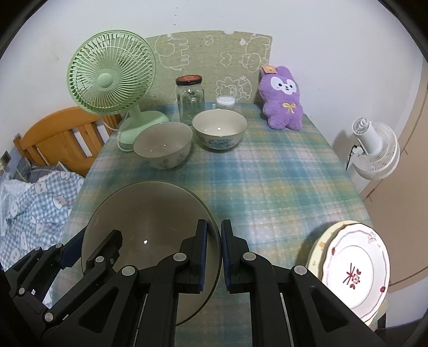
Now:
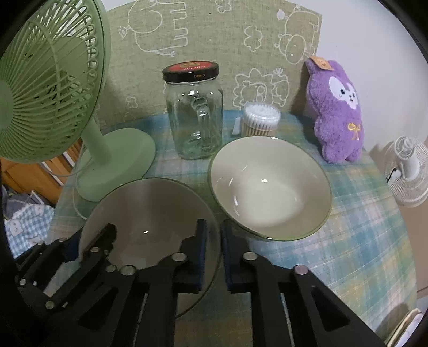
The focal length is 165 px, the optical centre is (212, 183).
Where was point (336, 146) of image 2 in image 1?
[275, 118]
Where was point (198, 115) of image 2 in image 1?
[191, 100]
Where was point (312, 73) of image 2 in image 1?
[262, 76]
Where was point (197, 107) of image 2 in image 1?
[190, 98]
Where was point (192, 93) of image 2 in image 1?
[189, 90]
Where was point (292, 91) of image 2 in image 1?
[253, 89]
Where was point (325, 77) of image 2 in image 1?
[269, 77]
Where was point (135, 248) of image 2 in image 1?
[157, 151]
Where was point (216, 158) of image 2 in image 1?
[194, 118]
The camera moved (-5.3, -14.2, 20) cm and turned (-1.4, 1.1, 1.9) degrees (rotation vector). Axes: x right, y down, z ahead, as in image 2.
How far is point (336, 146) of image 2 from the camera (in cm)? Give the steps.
In image 1: (275, 118)
Lens distortion: too large to triangulate
Depth by eye: about 23.0 cm
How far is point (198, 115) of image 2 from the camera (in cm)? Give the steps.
In image 1: (191, 100)
Lens distortion: too large to triangulate
Depth by eye: about 18.2 cm
